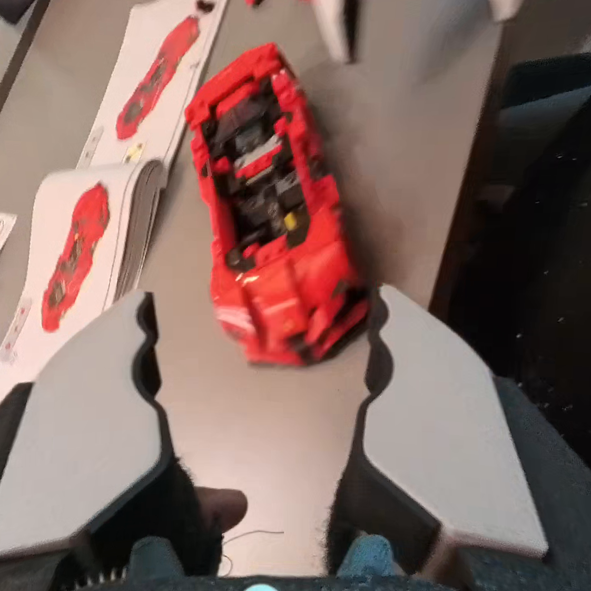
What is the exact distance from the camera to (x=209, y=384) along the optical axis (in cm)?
21.7

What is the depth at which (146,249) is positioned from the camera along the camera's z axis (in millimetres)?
279

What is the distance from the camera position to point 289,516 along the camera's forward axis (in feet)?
0.571

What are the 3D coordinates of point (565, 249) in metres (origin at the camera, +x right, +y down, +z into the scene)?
(0.098, -0.016, 0.167)

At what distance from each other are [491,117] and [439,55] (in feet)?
0.143

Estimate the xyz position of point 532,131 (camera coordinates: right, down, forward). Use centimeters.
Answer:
(15.6, -10.9, 30.6)

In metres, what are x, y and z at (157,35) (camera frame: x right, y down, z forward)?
(-0.122, -0.223, 0.369)

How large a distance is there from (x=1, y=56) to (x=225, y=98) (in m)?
0.552

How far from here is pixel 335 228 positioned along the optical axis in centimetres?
17.8

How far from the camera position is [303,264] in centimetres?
17.9

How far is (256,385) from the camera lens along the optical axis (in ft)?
0.667

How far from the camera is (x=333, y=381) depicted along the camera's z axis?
186 millimetres

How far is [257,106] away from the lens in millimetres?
232

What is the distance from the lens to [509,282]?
0.574ft
